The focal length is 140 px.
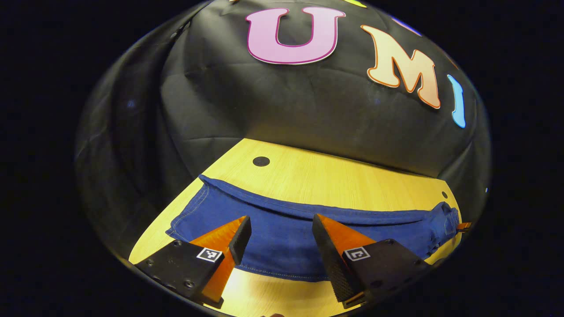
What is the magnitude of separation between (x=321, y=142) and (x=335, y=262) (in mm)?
500

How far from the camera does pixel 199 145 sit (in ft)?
2.112

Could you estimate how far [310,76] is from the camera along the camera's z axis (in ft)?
1.205

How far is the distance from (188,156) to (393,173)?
40.07 inches

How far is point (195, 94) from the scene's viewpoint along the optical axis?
495 millimetres

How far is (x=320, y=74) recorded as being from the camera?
0.354m

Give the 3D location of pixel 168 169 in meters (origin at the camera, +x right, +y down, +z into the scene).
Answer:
(-0.589, 0.047, 0.561)

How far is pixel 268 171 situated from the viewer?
438mm

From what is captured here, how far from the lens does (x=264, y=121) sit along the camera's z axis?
0.542 m

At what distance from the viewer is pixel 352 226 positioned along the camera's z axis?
0.865 feet

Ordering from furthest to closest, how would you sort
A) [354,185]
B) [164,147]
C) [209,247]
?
[164,147] > [354,185] > [209,247]

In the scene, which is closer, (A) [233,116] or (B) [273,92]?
(B) [273,92]

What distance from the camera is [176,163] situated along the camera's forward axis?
1.978 feet

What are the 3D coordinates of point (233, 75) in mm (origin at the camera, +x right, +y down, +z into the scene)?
(-188, -379, 433)

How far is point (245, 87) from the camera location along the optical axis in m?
0.460

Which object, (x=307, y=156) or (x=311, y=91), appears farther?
(x=307, y=156)

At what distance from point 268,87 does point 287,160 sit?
307mm

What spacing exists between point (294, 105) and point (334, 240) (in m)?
0.472

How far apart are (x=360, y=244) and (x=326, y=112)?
45.6 centimetres

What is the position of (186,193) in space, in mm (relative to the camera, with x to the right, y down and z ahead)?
(-262, 100, 312)

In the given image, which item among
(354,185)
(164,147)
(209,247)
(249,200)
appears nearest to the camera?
(209,247)

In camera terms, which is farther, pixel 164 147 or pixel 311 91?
pixel 164 147

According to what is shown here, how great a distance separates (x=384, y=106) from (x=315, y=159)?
33.7 centimetres
